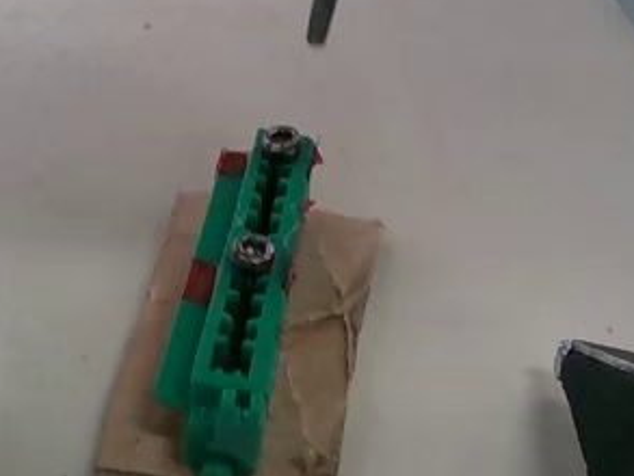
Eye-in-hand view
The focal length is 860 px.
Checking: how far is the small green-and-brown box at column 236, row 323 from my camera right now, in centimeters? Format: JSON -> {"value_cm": 9.7}
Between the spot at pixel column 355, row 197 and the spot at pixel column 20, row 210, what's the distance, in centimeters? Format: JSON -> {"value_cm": 5.1}
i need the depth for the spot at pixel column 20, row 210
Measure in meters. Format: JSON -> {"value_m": 0.126}
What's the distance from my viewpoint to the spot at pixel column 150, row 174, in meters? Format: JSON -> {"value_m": 0.135}
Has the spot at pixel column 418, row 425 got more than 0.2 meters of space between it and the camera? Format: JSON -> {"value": false}
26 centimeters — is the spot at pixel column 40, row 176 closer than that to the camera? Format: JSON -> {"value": true}
